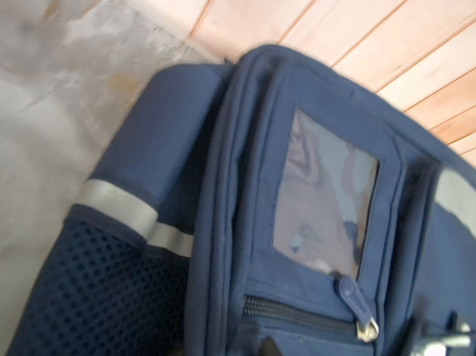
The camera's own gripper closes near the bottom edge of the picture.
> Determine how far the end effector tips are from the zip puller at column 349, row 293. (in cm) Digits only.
7.5
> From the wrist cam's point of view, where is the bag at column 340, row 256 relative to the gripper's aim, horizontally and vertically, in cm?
right: 6.5; up: 0.8
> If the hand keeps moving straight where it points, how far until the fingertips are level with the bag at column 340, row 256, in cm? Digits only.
4.6
